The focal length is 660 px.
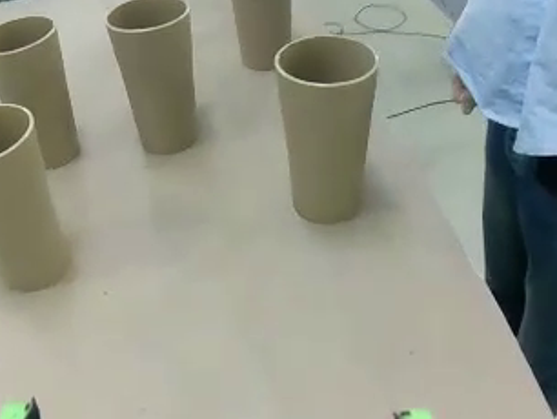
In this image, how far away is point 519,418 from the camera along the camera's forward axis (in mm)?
462

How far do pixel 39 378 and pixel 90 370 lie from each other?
0.044 m

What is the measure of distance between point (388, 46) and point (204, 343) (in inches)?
96.27

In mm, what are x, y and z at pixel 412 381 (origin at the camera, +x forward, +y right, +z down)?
(494, 107, 133)

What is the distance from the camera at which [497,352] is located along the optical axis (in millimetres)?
510

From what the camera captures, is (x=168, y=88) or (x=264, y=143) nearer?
(x=168, y=88)

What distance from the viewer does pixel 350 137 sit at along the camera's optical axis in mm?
559

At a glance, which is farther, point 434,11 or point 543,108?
point 434,11

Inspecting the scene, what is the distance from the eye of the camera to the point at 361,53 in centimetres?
56.1

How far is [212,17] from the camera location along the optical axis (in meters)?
0.982

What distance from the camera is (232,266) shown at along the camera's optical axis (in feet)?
1.947

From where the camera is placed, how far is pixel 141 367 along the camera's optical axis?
0.512 meters

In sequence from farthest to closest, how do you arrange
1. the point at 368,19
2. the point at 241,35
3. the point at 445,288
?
the point at 368,19
the point at 241,35
the point at 445,288

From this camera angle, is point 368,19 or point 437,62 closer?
point 437,62

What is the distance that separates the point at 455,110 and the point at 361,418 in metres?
2.076

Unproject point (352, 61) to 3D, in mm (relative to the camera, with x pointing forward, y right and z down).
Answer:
(572, 68, -131)

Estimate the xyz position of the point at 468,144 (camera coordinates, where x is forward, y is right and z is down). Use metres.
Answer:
(2.237, 0.675, -0.224)

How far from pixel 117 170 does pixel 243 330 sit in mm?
269

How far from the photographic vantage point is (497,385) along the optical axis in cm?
48.7

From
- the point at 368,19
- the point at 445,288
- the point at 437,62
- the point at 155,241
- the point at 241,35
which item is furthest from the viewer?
the point at 368,19

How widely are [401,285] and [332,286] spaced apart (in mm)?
61

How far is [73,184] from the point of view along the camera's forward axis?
69.3 centimetres

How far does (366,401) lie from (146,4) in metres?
0.467
